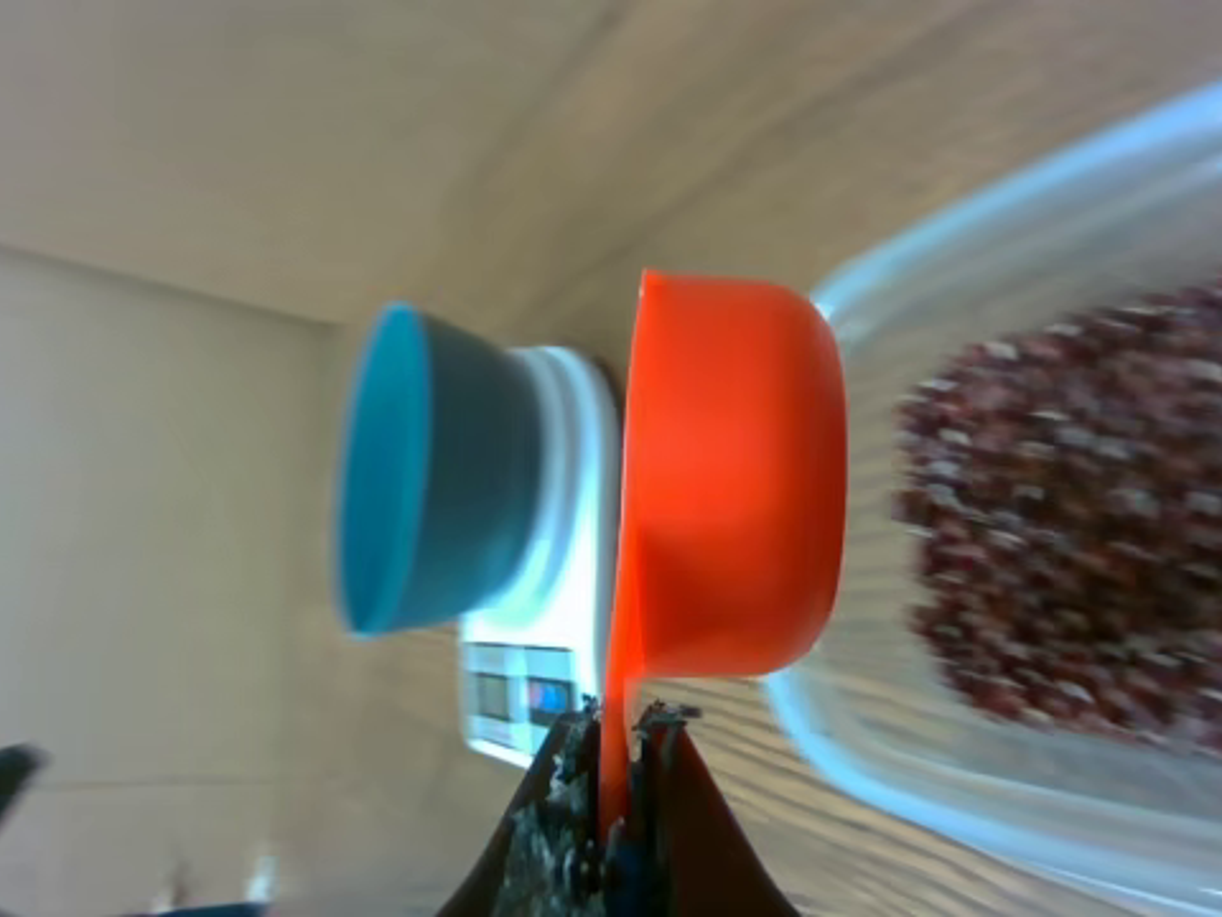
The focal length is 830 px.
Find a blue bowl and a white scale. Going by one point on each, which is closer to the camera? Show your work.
Blue bowl: pixel (439, 469), depth: about 34.8 cm
White scale: pixel (535, 632), depth: about 41.8 cm
Comparison: 34.8 < 41.8
Answer: blue bowl
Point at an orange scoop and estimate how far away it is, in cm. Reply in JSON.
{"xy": [734, 403], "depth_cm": 10.4}
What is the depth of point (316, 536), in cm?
104.7
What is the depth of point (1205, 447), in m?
0.15
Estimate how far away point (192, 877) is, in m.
1.05
